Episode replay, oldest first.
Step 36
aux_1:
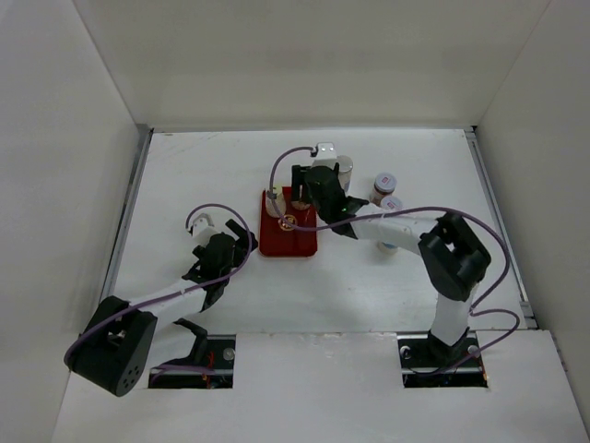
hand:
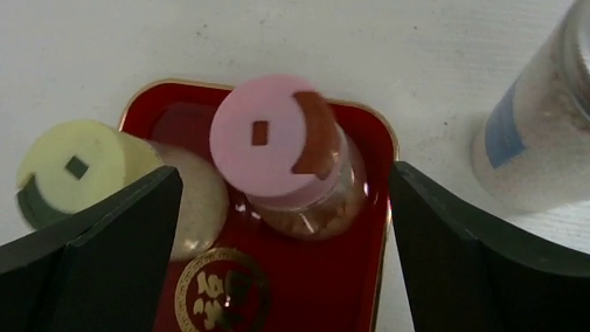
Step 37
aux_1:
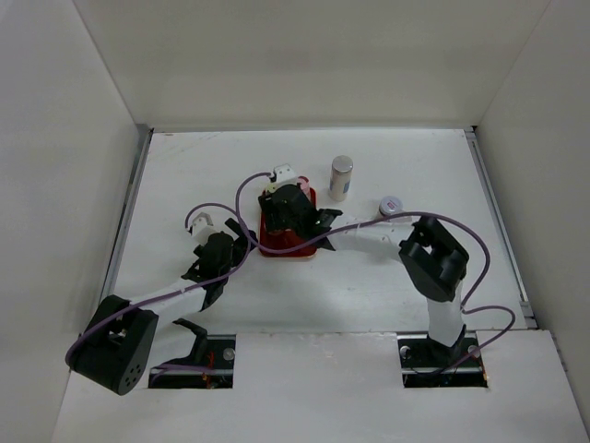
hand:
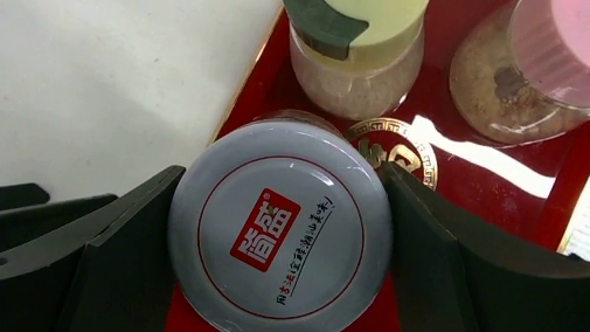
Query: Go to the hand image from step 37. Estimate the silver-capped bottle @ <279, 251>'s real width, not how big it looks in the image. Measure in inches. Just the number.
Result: 2.3
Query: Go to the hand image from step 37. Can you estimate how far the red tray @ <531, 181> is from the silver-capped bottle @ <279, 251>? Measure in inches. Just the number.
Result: 6.2
